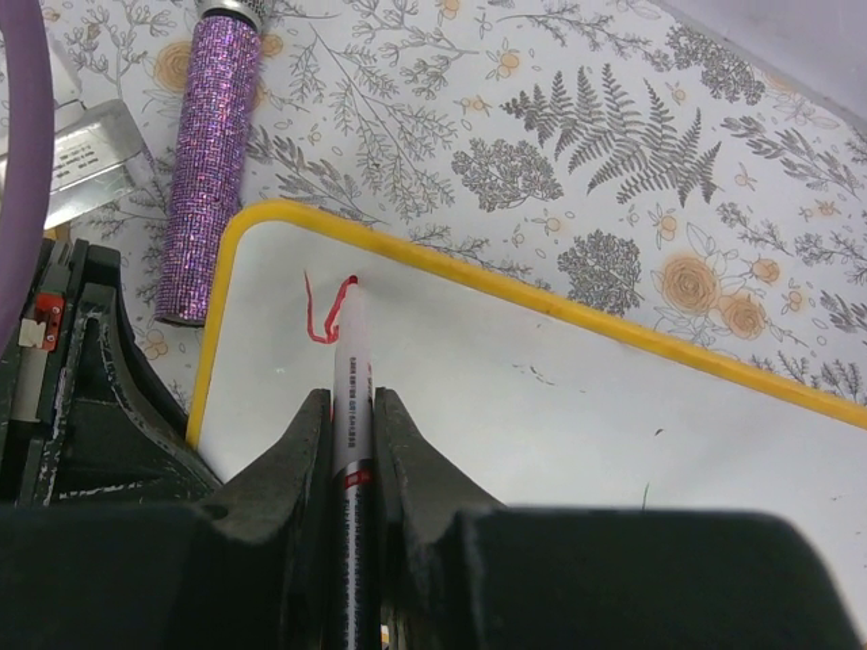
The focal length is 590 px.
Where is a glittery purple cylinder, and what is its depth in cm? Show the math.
Location: (213, 176)
Edge pixels: (175, 156), (243, 166)
Size in the image = √((243 - 175)² + (166 - 156)²) = 69 px
True size ≈ 3.8 cm
Distance = focal length × true size / size in the image = 590 × 3.8 / 69 = 32.5 cm
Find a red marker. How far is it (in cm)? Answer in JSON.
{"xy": [351, 355], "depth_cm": 13.9}
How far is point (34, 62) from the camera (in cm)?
10.0
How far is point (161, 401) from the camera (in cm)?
24.9
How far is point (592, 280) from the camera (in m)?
0.375
